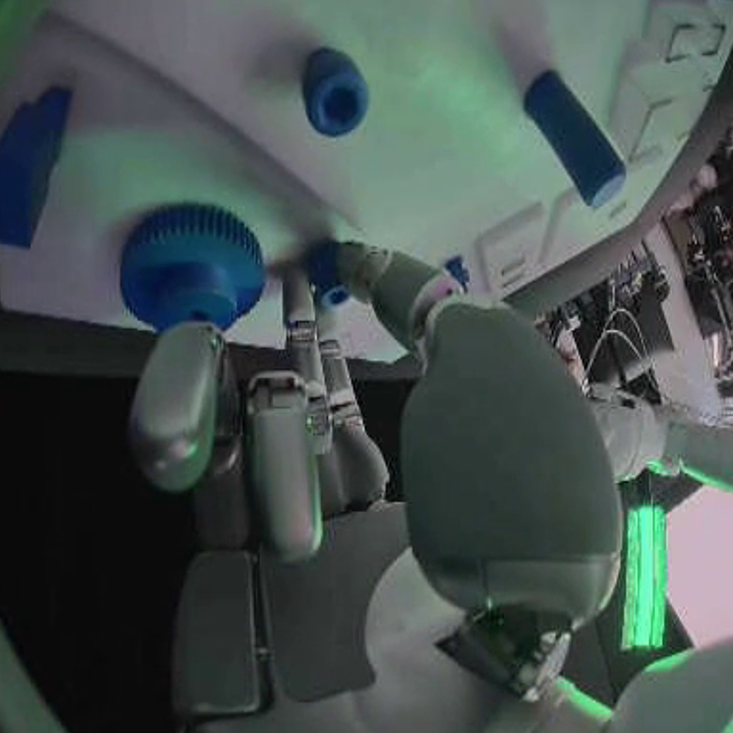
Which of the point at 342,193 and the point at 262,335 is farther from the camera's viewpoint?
the point at 262,335

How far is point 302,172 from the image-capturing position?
83mm

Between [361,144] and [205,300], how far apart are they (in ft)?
0.25

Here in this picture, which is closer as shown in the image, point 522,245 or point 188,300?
point 188,300

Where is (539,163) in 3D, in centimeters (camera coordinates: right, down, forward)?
(9.4, -9.1, 10.4)

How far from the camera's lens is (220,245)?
8.2 centimetres

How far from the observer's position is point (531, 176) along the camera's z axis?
114 millimetres

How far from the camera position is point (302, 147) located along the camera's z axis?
7.3 cm

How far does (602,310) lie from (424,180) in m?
0.96

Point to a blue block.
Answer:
[29, 167]

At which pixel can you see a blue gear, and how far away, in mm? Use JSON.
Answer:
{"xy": [191, 262], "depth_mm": 81}

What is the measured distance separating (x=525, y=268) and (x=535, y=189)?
0.359 feet

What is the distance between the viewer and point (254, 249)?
97 mm

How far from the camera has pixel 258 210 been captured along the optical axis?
3.58 inches

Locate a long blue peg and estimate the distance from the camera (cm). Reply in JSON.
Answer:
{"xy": [575, 140], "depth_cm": 5.0}

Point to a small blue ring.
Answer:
(335, 94)

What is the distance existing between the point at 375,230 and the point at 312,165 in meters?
0.05

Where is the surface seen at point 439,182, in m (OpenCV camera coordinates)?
(0.034, -0.070, 0.106)

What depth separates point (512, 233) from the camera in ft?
0.50

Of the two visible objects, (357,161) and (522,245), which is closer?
(357,161)

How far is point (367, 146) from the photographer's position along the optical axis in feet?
0.27
